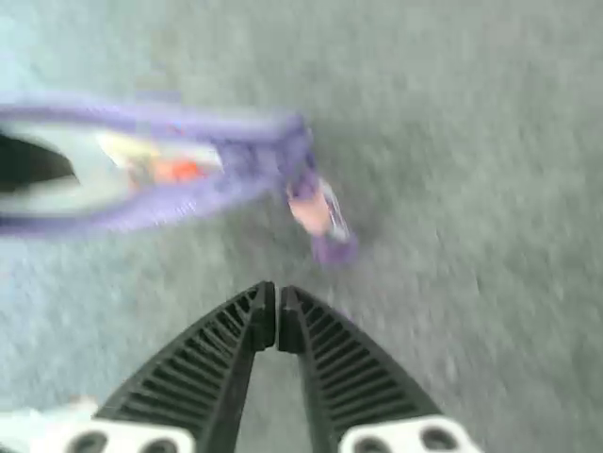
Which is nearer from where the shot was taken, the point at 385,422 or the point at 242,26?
the point at 385,422

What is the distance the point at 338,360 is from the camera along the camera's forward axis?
100mm

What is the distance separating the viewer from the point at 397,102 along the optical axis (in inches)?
12.64

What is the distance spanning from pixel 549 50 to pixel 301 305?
0.297 m

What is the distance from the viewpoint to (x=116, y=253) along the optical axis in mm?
338

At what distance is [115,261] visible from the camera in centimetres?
33.7

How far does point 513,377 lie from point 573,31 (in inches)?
9.72

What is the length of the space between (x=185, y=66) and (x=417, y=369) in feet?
0.986

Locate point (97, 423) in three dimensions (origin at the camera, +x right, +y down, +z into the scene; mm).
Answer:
(-37, 34, 74)

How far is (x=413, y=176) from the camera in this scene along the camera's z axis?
0.308 m

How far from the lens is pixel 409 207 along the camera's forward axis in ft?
0.996

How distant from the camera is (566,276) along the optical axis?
0.275 metres

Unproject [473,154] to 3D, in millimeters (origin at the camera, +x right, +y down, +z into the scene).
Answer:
(116, -52, 303)

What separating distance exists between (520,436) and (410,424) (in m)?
0.232

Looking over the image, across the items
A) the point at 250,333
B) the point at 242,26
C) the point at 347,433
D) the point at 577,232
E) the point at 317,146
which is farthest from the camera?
the point at 242,26

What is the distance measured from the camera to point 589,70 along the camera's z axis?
0.300m

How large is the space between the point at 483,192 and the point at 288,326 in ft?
0.738

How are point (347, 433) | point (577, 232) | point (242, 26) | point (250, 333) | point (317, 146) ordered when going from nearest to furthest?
point (347, 433), point (250, 333), point (577, 232), point (317, 146), point (242, 26)

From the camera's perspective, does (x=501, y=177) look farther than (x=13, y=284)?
No

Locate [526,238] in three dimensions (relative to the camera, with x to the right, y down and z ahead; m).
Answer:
(0.144, 0.007, 0.285)

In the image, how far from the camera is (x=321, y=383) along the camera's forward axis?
92 millimetres

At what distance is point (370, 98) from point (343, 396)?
0.275m

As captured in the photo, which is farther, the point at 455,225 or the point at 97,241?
the point at 97,241
